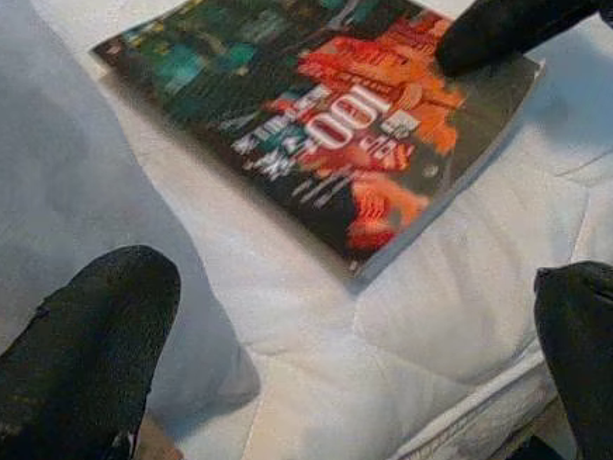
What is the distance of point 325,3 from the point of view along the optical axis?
0.36 m

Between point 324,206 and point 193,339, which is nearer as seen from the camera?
point 193,339

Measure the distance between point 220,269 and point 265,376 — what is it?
0.06 meters

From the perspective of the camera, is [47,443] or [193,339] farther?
[193,339]

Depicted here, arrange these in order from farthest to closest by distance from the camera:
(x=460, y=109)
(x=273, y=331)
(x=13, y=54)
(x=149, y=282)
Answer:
1. (x=460, y=109)
2. (x=273, y=331)
3. (x=13, y=54)
4. (x=149, y=282)

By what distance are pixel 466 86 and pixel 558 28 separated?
2.12 inches

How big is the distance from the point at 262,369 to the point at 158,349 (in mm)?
173

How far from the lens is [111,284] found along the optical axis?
0.08 meters

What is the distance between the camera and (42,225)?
0.553 ft

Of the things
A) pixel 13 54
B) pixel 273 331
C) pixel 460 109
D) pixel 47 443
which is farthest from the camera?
pixel 460 109

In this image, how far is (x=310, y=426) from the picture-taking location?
0.862 ft

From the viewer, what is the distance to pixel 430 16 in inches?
13.92

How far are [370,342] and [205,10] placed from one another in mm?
234

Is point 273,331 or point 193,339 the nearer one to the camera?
point 193,339

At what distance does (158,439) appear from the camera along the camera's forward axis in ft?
0.73

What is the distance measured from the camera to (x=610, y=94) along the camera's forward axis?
1.117 ft

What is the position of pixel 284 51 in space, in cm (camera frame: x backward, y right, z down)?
(-34.0, -1.3, -10.5)

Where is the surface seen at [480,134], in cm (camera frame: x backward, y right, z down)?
(-30.5, 9.2, -5.0)

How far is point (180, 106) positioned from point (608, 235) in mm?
251

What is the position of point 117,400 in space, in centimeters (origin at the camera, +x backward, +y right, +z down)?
(-7.8, -2.6, 2.3)

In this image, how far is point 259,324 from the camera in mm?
271

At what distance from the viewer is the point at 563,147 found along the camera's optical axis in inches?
12.82

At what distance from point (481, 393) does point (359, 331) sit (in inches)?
3.39
